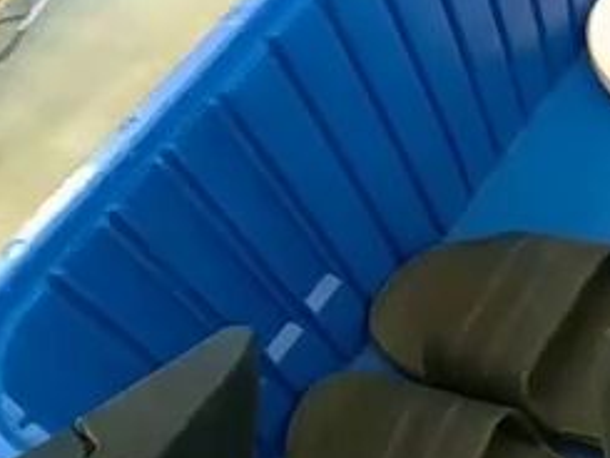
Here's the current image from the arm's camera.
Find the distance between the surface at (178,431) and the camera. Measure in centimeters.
7.4 cm
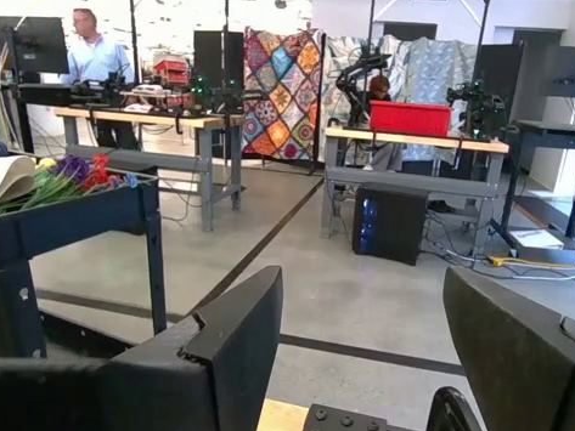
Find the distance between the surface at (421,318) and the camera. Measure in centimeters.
195.7 cm
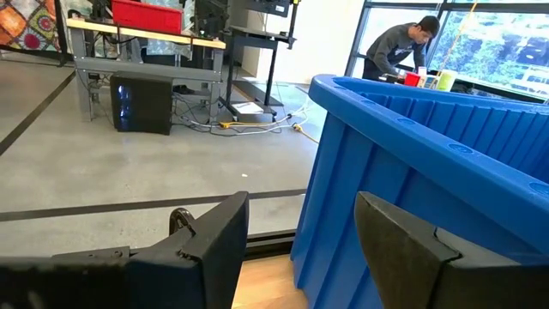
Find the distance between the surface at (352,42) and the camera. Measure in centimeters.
479.3 cm
